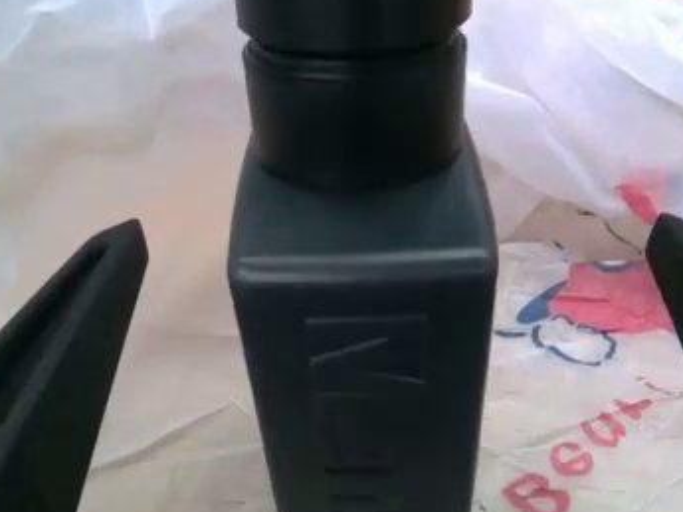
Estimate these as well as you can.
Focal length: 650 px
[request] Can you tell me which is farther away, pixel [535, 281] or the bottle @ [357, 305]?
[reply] Pixel [535, 281].
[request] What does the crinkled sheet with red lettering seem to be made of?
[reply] Thin plastic
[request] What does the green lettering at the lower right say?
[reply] The lettering at the lower right is red, not green, and the part in view reads "Bear".
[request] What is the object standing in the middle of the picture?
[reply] A dark bottle with a black cap
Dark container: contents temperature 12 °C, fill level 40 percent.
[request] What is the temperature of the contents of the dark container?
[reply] 12 °C
